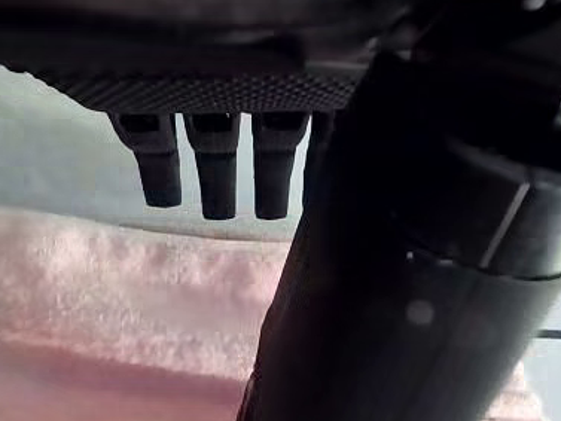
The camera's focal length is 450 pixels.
distance from camera to the surface at (463,317) - 1.9 in
less depth (the surface at (63,368) vs the surface at (357,39)) - the surface at (357,39)
Distance (the surface at (463,317), the surface at (130,82)) - 2.3 in
the surface at (490,286) range from camera - 1.8 in
the surface at (130,82) distance from lens - 2.8 in
the surface at (152,363) z-depth - 7.7 in
